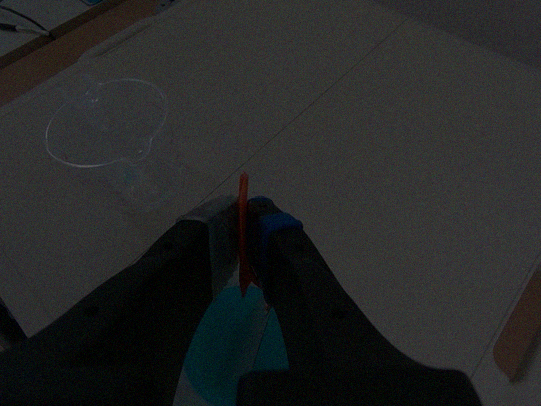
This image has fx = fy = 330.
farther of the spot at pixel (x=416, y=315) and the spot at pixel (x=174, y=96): spot at pixel (x=174, y=96)
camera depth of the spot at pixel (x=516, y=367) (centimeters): 25
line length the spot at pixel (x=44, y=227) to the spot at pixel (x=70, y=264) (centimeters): 5
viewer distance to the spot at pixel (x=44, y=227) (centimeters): 31
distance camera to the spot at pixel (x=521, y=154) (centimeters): 33
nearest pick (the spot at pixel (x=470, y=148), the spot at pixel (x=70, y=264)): spot at pixel (x=70, y=264)
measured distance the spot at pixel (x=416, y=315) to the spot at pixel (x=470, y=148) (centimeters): 19
